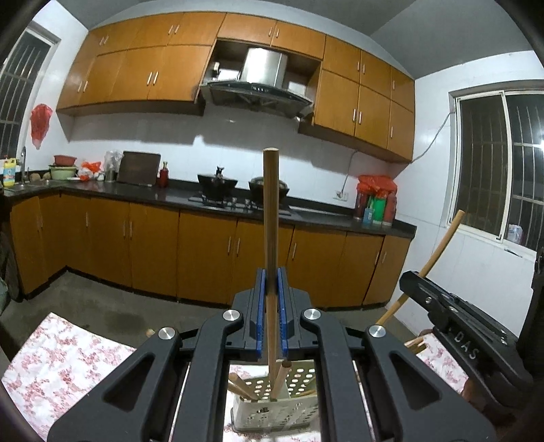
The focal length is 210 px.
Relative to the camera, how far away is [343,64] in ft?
4.54

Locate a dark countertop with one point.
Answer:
[170, 196]

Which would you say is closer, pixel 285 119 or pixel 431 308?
pixel 431 308

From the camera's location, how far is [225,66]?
61.03 inches

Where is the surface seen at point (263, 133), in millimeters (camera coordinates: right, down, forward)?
(-73, -786, 1769)

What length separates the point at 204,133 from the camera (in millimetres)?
1679

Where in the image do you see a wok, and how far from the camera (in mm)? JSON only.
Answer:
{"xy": [218, 180], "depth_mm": 1397}

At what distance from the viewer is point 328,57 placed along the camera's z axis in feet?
4.43

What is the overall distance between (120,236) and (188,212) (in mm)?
563

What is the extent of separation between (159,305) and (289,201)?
140.8cm

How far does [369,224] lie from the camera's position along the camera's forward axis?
1725 mm

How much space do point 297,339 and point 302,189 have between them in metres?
1.91

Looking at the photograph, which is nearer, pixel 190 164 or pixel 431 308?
pixel 431 308

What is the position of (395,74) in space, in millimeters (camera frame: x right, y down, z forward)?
(1272, -1492, 1470)

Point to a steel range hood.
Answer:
(258, 82)

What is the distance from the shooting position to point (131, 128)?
5.011ft

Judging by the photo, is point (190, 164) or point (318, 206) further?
point (318, 206)

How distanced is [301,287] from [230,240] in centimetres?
63.7

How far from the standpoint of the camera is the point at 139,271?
126.6 cm

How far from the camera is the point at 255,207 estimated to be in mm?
1477
